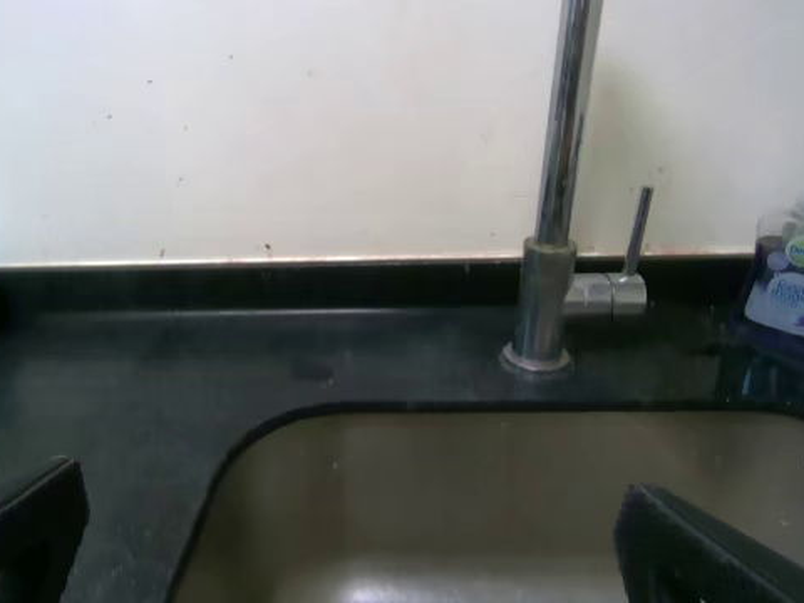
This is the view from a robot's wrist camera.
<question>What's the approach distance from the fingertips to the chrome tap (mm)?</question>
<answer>271</answer>
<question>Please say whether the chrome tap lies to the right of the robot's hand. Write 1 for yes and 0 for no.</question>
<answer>1</answer>
